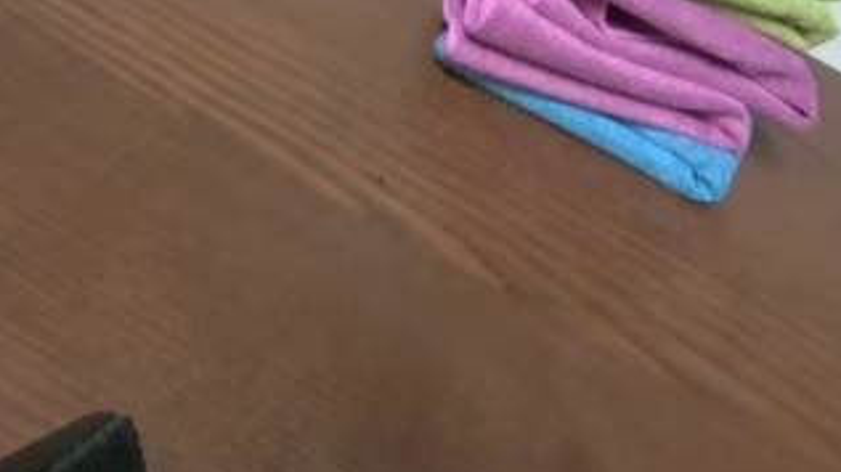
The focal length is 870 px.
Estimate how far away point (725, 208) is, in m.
0.42
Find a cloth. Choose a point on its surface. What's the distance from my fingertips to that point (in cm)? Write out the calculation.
Where the fingertips would meet: pixel (526, 462), depth ≈ 9.5 cm
Cloth: pixel (696, 168), depth ≈ 41.4 cm
Ahead = object depth - fingertip depth = 41.4 - 9.5 = 31.9 cm
Right of the fingertips ≈ 7.8 cm
Down from the fingertips ≈ -2.9 cm
Total distance = √(ahead² + right² + down²) = √(31.9² + 7.8² + (-2.9)²) = 33.0 cm
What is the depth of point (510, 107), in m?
0.41
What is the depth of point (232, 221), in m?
0.30
